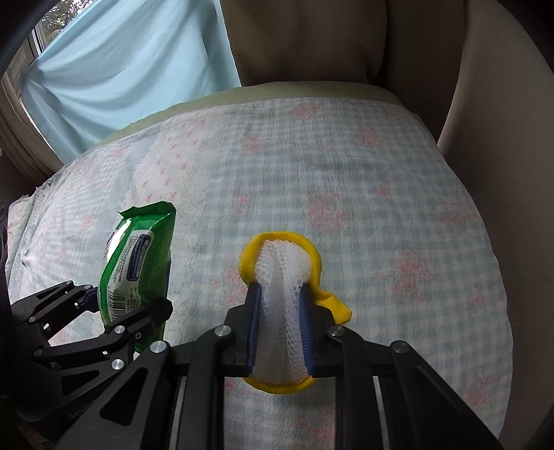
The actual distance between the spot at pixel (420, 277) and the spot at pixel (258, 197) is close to 20.4 centimeters.
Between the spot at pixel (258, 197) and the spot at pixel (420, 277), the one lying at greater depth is the spot at pixel (258, 197).
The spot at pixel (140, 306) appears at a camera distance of 11.9 centimeters.
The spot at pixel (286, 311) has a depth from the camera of 10.9 centimeters.
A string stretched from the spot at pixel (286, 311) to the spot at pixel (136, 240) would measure 10.7 centimeters.
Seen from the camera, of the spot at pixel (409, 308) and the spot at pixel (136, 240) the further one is the spot at pixel (409, 308).
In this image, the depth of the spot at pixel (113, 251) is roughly 12.0 centimeters.
